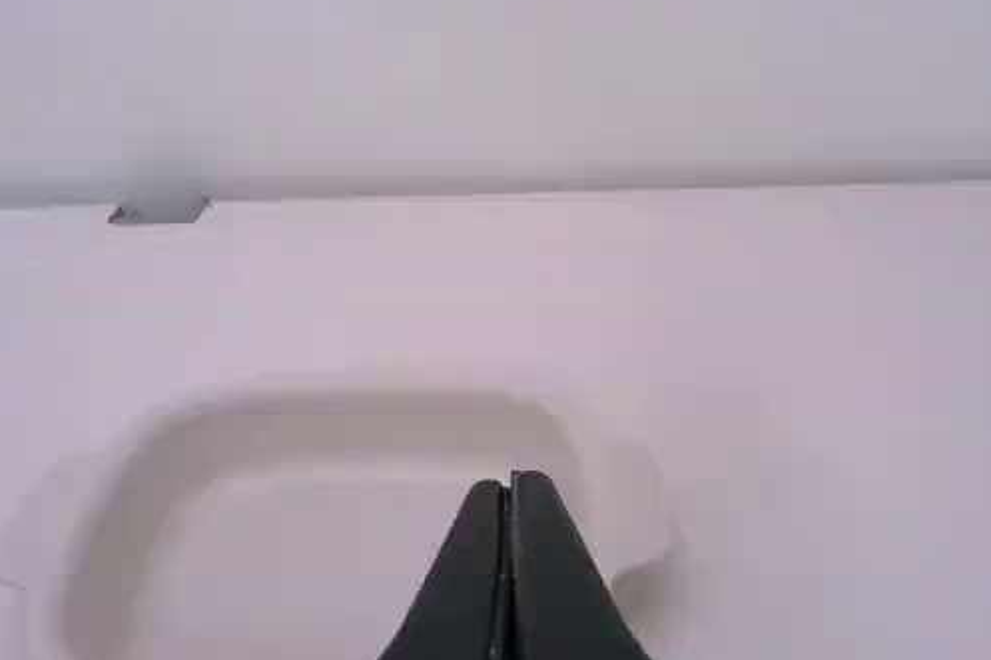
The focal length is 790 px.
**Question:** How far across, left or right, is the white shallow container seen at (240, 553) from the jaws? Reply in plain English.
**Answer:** The left/right displacement of the white shallow container seen at (240, 553) relative to the tool tip is 11.0 cm left.

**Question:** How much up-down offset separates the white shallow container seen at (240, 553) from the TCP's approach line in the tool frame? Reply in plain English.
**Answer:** The vertical component of the white shallow container seen at (240, 553)'s offset from the gripper axis, in the wrist image, is 18.3 cm down.

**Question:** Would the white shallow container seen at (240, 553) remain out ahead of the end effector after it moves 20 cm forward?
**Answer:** No

